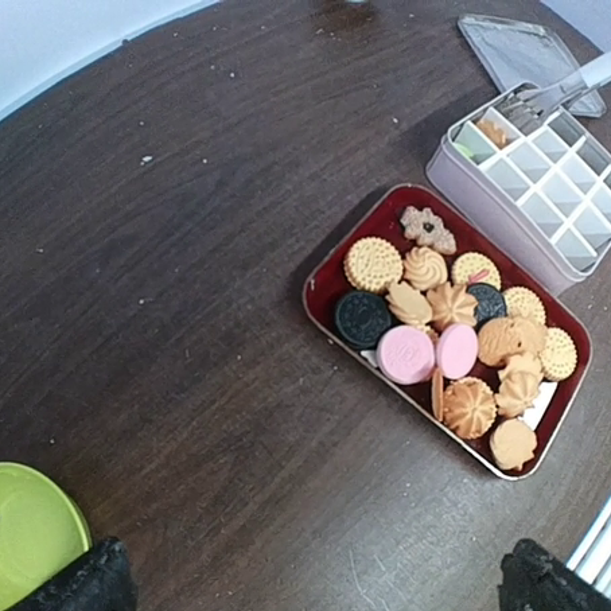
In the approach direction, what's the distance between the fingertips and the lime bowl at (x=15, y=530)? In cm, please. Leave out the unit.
11.6
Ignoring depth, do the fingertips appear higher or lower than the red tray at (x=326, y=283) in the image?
lower
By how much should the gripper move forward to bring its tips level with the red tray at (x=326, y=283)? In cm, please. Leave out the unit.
28.0
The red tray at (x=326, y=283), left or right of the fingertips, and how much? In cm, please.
right 0.6
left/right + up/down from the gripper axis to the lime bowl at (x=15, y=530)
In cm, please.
left 22.1, down 15.1
